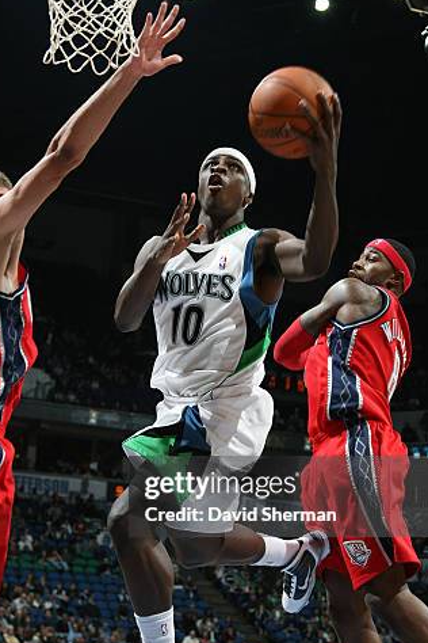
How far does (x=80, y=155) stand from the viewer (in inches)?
147

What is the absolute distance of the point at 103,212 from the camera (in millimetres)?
26229

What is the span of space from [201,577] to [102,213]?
9.09 metres

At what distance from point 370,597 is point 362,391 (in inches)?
36.9

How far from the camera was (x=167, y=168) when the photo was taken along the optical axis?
2383 centimetres

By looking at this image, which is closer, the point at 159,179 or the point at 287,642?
the point at 287,642

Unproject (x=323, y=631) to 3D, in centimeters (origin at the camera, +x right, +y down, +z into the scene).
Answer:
(210, 597, 2054)

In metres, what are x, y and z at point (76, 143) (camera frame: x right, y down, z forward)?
(-0.47, -0.61, 3.71)

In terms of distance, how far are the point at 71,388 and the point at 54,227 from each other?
393 centimetres

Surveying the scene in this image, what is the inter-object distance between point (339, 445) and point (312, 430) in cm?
23

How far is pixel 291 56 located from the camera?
63.7ft

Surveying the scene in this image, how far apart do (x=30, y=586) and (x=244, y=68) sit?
33.3ft

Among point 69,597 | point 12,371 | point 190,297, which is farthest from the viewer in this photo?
point 69,597

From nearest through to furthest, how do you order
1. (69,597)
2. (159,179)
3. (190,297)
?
(190,297) → (69,597) → (159,179)

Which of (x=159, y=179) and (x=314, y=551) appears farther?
(x=159, y=179)

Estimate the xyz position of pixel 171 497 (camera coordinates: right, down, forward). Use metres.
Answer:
(-0.17, 0.70, 4.23)

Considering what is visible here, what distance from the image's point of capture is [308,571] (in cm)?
480

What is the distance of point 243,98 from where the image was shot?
21.0 metres

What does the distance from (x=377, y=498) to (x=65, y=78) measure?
53.4 feet

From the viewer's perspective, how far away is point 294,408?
2758 centimetres

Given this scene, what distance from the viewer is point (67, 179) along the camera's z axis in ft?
80.7

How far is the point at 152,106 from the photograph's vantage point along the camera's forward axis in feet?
69.4

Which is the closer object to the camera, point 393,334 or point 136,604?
point 136,604
